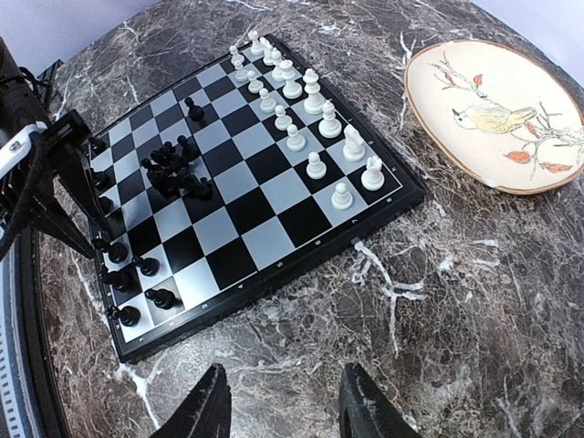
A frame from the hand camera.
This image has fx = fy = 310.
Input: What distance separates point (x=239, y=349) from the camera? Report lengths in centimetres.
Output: 22
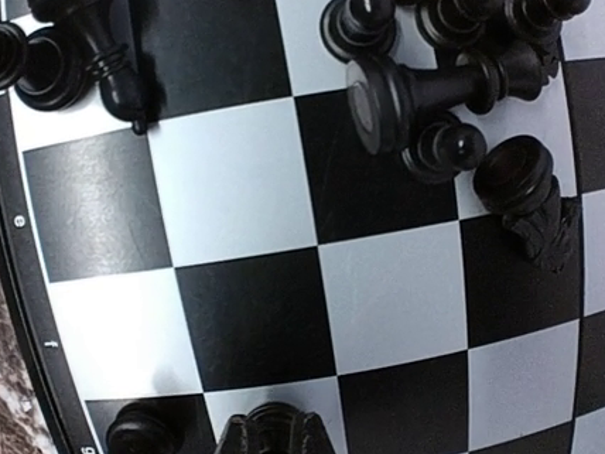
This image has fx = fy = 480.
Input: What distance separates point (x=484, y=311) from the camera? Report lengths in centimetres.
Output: 11
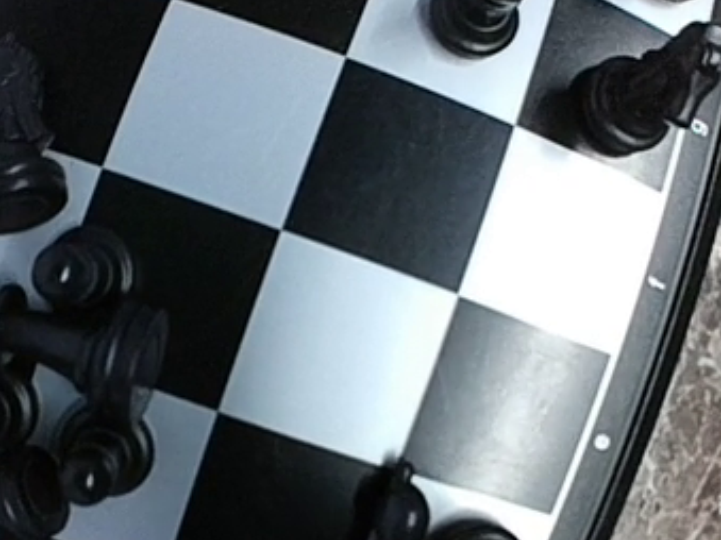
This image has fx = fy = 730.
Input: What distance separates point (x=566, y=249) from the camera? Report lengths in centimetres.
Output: 13
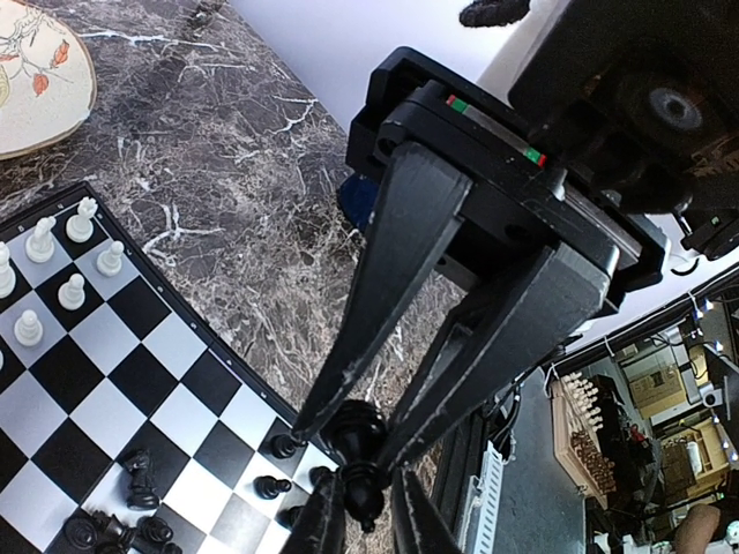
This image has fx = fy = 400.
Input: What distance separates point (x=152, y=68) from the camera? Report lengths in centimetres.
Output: 33
